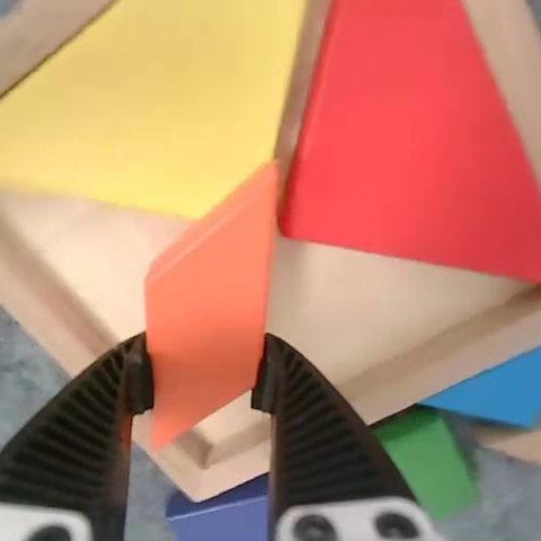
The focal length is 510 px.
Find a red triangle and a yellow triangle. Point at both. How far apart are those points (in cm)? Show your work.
Red triangle: pixel (411, 147), depth: about 10.1 cm
Yellow triangle: pixel (140, 100), depth: about 9.8 cm
Gap in the image plane: about 5.4 cm
Depth gap = 10.1 - 9.8 = 0.3 cm
Distance = sqrt(gap in the image plane^2 + depth gap^2) = sqrt(5.4^2 + 0.3^2) = 5.4 cm
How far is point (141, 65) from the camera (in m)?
0.095
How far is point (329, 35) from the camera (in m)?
0.094
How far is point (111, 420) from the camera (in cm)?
9.3
